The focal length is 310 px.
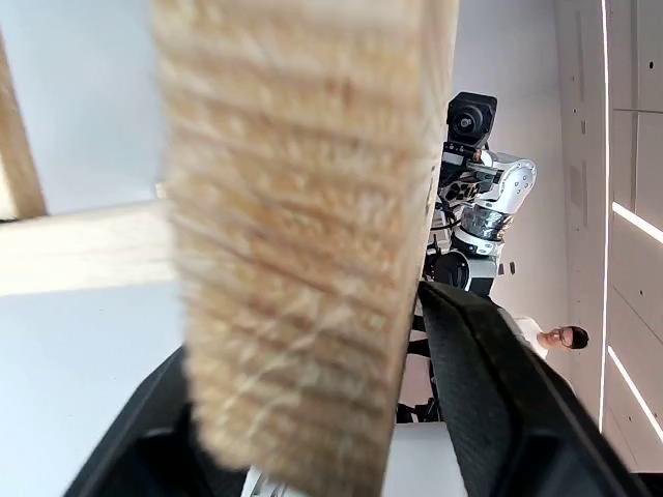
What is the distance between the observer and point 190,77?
43mm

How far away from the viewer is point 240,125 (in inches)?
1.74

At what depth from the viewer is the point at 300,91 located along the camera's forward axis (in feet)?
0.142

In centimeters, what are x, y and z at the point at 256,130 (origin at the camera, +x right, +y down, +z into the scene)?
(-1.2, -2.0, 4.5)

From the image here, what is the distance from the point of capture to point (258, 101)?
4.3cm

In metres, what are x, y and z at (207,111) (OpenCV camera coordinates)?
(-0.019, -0.022, 0.044)

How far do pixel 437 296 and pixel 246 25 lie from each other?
67 mm

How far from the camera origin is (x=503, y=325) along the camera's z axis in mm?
67

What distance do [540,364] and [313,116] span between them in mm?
59

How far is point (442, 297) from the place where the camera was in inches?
3.10

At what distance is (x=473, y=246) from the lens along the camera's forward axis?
1.332 feet

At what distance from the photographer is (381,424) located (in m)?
0.063

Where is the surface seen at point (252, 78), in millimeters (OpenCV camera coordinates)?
(-12, -26, 43)

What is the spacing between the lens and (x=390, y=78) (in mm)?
44
